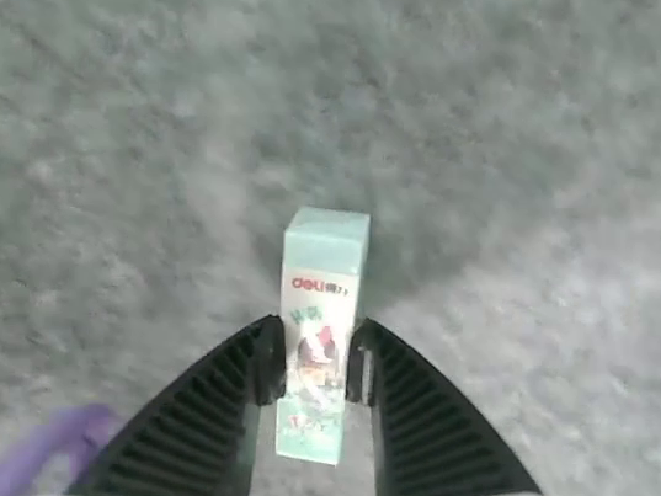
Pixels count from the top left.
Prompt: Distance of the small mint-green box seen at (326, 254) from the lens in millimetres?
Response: about 110 mm

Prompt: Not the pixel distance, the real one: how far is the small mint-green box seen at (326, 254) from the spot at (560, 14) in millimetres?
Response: about 65 mm

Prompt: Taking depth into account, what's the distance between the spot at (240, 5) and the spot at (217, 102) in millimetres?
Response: about 19 mm

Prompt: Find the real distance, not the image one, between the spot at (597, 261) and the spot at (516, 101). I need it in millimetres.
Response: about 42 mm

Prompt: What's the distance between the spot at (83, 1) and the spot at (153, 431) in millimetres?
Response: about 82 mm

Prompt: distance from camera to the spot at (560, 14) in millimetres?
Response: about 106 mm

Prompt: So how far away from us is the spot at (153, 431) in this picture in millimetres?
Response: about 92 mm

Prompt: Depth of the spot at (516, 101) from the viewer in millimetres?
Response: about 113 mm

